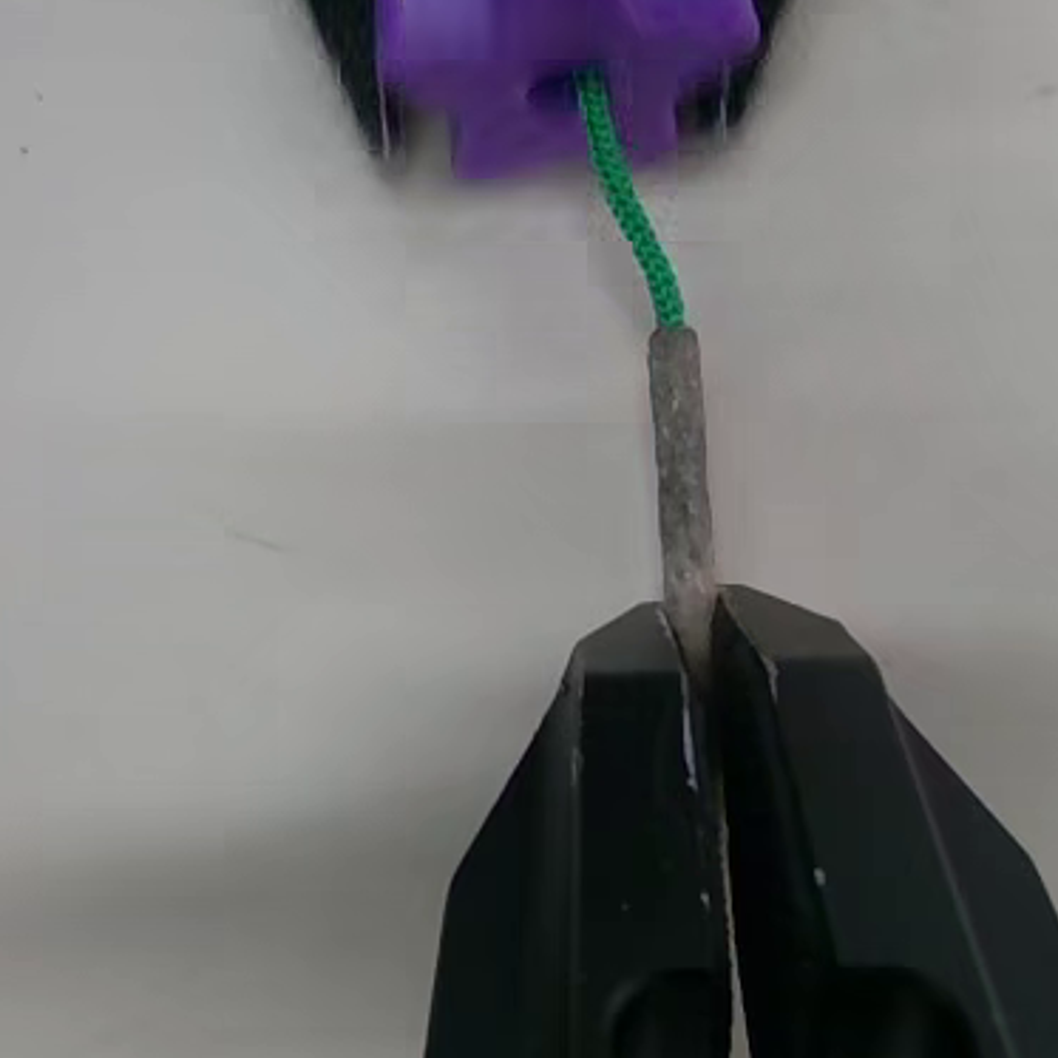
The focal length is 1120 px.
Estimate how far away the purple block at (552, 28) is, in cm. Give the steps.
Physical span ≈ 3.3 cm
Edges: (378, 28), (755, 28)
Span in pixels = 755 − 378 = 377 px
Distance = focal length × physical span ÷ span in pixels = 1120 × 3.3 ÷ 377 = 9.8 cm
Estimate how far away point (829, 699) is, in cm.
7.6
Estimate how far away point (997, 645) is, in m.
0.101
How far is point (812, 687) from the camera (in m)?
0.077
